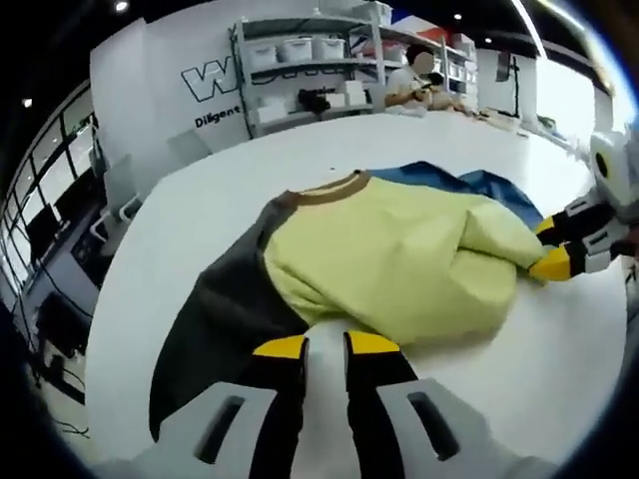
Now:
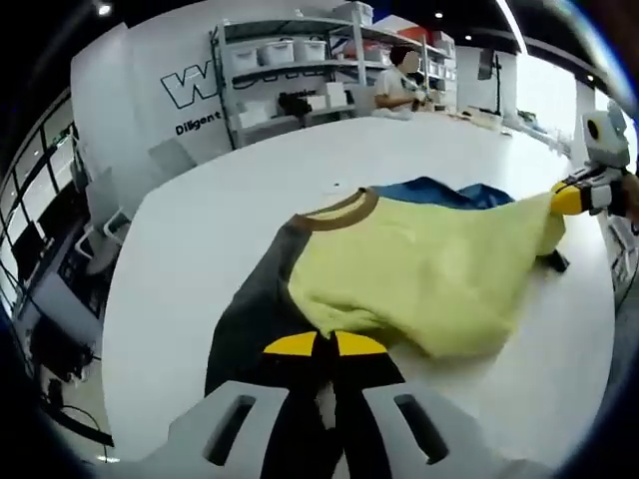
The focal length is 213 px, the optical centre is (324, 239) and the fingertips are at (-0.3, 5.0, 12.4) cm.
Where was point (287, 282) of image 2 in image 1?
[262, 251]
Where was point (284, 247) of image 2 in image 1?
[268, 219]
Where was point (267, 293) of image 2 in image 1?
[245, 260]
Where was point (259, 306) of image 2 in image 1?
[235, 272]
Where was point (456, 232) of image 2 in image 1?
[448, 211]
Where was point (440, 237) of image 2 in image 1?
[429, 215]
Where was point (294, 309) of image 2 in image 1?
[266, 278]
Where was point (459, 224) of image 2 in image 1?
[453, 205]
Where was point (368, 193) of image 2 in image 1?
[362, 174]
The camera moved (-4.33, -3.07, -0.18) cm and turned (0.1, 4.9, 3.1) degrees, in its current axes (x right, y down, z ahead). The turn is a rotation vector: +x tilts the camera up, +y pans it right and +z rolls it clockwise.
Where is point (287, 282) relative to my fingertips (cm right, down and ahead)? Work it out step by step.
In image 1: (262, 251)
Lens distortion: small
Corrected for the turn = (262, 251) rotated by (-0.1, -4.9, -3.1) degrees = (242, 256)
Disparity in x = 242 - 287 = -45 px
Pixels from centre = 242 - 324 = -82 px
Depth = (focal length × move right - pixels from centre × move ahead) / disparity = (213 × (-4.33) - (-82) × (-0.18)) / (-45) = (-922.29 - 14.76) / (-45) = -937.05 / (-45) = 20.8 cm
Right of the camera ≈ -3.8 cm
Down from the camera ≈ 4.4 cm
From the fingertips = (right, down, depth) - fingertips = (-3.8, 4.4, 20.8) - (-0.3, 5.0, 12.4) = (-3.5, -0.6, 8.4) cm
Would closing now pinch that exact spot? no
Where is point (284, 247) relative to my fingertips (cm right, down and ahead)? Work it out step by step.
In image 1: (268, 219)
Lens distortion: small
Corrected for the turn = (268, 219) rotated by (-0.1, -4.9, -3.1) degrees = (247, 222)
Disparity in x = 247 - 284 = -37 px
Pixels from centre = 247 - 324 = -77 px
Depth = (focal length × move right - pixels from centre × move ahead) / disparity = (213 × (-4.33) - (-77) × (-0.18)) / (-37) = (-922.29 - 13.86) / (-37) = -936.15 / (-37) = 25.3 cm
Right of the camera ≈ -4.9 cm
Down from the camera ≈ 1.0 cm
From the fingertips = (right, down, depth) - fingertips = (-4.9, 1.0, 25.3) - (-0.3, 5.0, 12.4) = (-4.6, -4.0, 12.9) cm
Would closing now pinch that exact spot? no
